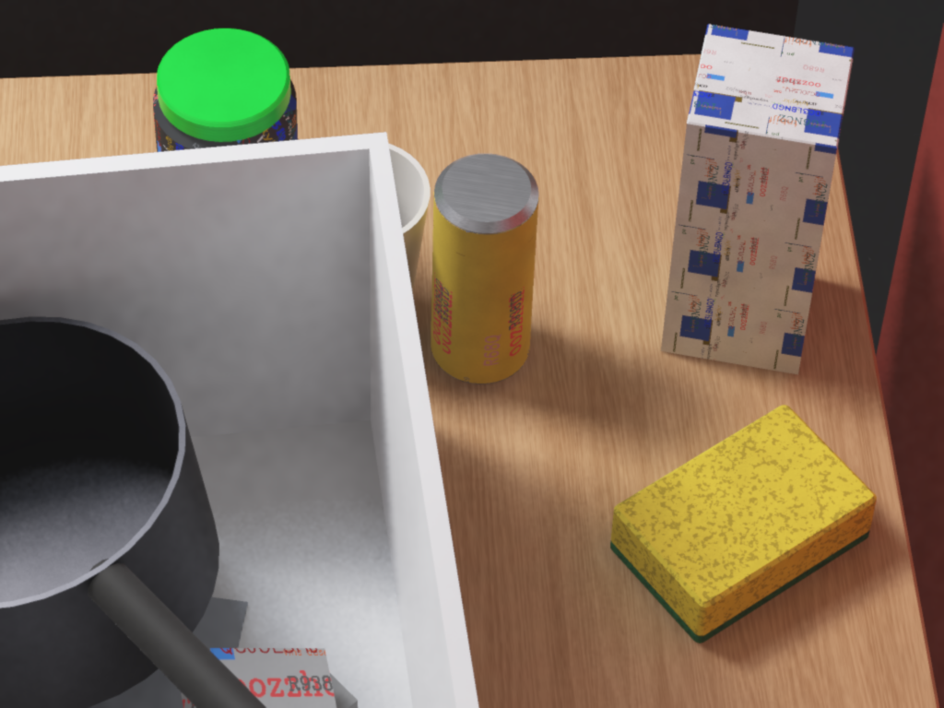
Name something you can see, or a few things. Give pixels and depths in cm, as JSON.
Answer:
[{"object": "box", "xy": [753, 196], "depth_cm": 159.8}, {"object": "can", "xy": [483, 267], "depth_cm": 161.2}]

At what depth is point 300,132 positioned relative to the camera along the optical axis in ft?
5.91

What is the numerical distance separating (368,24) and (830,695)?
1.937 ft

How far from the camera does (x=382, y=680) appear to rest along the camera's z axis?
5.181 ft

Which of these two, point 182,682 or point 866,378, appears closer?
point 182,682

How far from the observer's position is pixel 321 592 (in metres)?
1.61

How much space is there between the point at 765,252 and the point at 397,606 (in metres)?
0.26

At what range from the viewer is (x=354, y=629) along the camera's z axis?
1597 millimetres

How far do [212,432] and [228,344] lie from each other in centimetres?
7.5

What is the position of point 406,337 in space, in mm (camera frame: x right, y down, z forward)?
(-30, -7, 1436)

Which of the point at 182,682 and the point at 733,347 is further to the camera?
the point at 733,347

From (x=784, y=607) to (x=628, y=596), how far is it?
0.261ft

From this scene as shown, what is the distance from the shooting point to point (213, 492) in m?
1.65

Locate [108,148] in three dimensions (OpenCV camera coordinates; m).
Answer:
(-0.205, -0.115, 1.791)

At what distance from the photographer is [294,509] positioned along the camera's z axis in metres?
1.64

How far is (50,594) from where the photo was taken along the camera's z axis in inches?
56.35

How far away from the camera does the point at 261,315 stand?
5.229ft

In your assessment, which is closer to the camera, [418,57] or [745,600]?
[745,600]
